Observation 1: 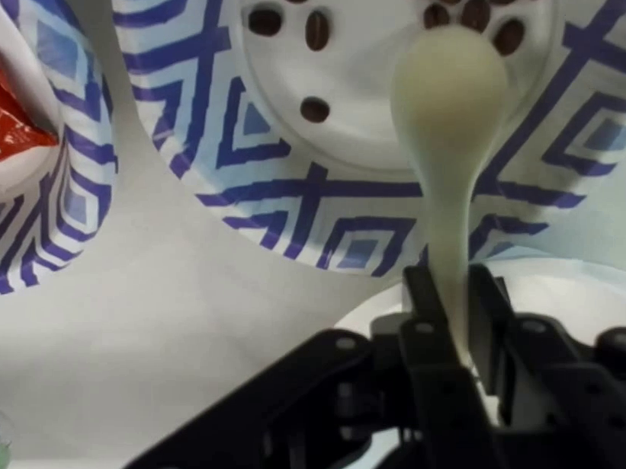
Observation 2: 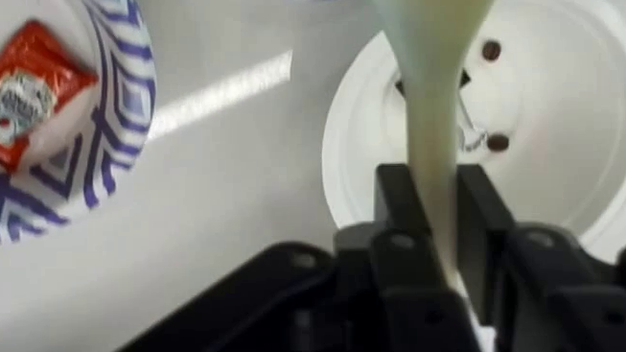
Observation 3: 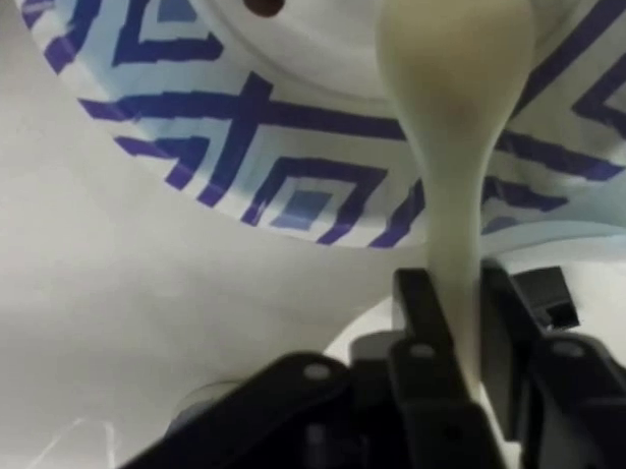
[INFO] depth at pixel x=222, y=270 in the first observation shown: 239 mm
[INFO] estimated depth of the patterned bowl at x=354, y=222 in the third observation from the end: 200 mm
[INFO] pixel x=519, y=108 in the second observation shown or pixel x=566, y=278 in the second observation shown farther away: Pixel x=519, y=108 in the second observation shown
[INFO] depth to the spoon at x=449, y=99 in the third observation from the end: 161 mm
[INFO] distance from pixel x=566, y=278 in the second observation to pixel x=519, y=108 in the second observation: 253 mm
